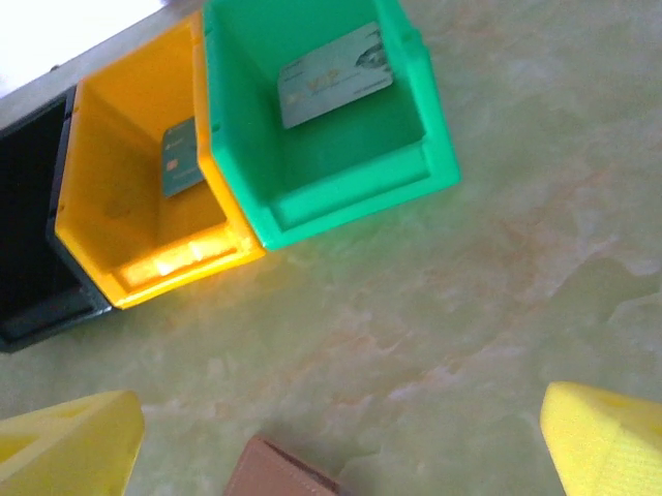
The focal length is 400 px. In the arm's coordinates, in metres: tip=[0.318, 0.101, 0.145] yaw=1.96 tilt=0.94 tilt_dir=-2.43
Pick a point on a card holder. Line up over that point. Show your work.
Card holder: pixel (274, 475)
Going straight down, the gripper lands at: (445, 421)
Offset right in the image ≈ -0.096 m
Offset up in the image ≈ -0.026 m
Image right, in the arm's axes = (cos(yaw), sin(yaw)) = (cos(1.96), sin(1.96)) = (-0.379, 0.925)
Image up, in the arm's axes = (-sin(yaw), cos(yaw)) = (-0.925, -0.379)
Move = offset right * image right + offset up * image up = -0.096 * (-0.379, 0.925) + (-0.026) * (-0.925, -0.379) = (0.060, -0.079) m
Target = tip + move = (0.318, 0.101) + (0.060, -0.079) = (0.378, 0.022) m
Length of the move = sqrt(0.060^2 + (-0.079)^2) = 0.099 m
Already lined up (within 0.02 m)? 0.099 >= 0.02, so no
